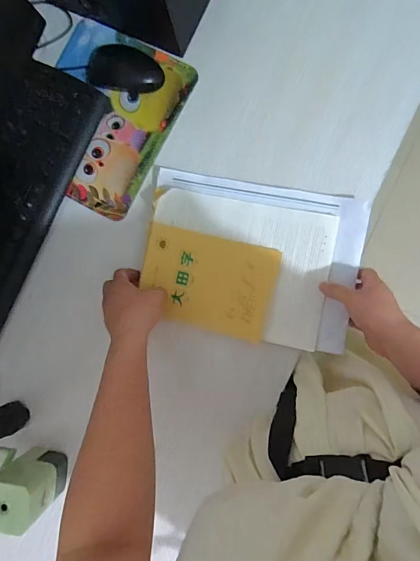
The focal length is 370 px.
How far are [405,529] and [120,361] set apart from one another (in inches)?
11.05

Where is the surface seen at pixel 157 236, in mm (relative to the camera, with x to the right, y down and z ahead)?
(-73, -62, 514)

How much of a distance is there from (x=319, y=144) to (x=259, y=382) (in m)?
0.344

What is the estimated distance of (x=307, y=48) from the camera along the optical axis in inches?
19.99

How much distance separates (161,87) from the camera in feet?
1.792

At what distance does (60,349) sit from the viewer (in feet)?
1.833

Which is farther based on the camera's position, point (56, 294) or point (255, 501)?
point (56, 294)

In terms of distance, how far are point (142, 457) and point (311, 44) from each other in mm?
561

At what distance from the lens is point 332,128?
0.516 meters

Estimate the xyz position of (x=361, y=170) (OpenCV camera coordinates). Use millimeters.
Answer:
(213, -154, 515)

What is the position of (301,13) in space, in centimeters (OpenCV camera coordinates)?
(12.7, -37.1, 51.0)

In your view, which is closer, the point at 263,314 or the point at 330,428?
the point at 330,428

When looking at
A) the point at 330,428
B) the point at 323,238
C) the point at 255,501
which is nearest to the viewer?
the point at 255,501

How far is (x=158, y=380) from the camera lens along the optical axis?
1.634 ft

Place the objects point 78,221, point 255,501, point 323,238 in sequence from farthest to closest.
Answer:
1. point 78,221
2. point 323,238
3. point 255,501

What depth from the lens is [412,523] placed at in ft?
0.657

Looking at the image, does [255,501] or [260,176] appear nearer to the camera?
[255,501]

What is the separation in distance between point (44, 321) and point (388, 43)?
0.624m

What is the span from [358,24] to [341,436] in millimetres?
519

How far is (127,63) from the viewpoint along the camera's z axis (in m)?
0.547

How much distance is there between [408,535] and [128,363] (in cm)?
28.1

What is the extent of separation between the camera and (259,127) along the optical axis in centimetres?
52.7

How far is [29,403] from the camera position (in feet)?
1.805
